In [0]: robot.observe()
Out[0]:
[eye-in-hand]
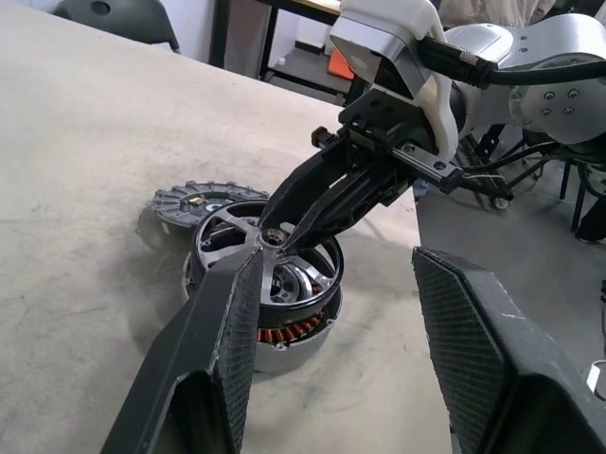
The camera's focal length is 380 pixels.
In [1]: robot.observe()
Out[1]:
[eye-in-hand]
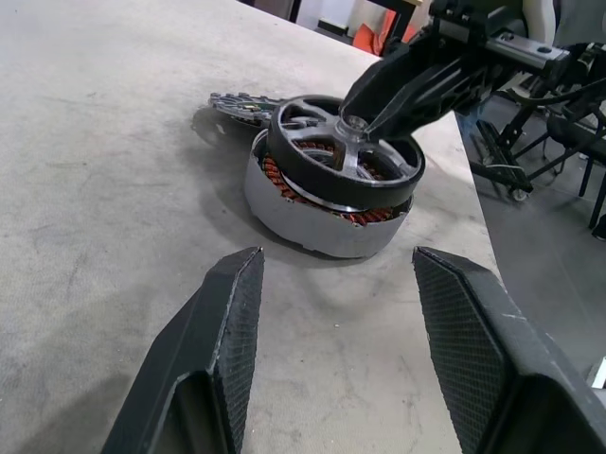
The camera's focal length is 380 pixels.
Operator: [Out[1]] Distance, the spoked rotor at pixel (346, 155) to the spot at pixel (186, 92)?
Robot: Best guess: 0.151 m.
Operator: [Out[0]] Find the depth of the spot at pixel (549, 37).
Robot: The camera is 0.198 m from the spot at pixel (549, 37).
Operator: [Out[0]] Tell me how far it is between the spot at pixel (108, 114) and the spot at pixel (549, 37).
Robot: The distance is about 0.360 m.
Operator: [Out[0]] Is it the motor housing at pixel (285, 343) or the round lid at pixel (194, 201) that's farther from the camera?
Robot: It would be the round lid.
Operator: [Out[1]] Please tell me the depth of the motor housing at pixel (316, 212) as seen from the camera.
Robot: That's 0.165 m.
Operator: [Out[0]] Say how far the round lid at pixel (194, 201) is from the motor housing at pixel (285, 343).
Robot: About 0.129 m.
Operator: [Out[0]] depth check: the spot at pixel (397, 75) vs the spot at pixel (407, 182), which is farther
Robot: I'd go with the spot at pixel (407, 182).
